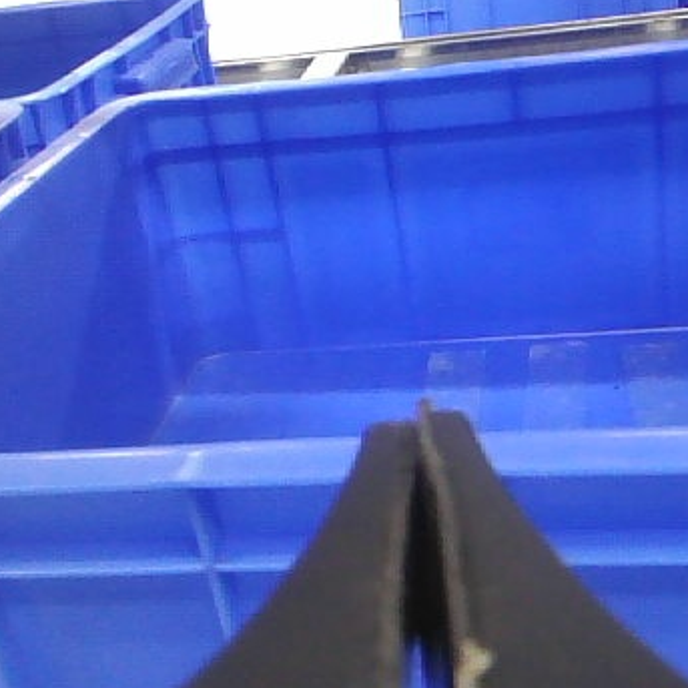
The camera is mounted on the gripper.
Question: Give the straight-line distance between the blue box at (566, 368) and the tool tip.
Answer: The fingertips are 416 mm from the blue box at (566, 368).

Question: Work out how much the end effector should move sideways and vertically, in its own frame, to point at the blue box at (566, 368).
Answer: The sideways and vertical offset from the gripper's axis to the blue box at (566, 368) is 83 mm to the right and 184 mm down.

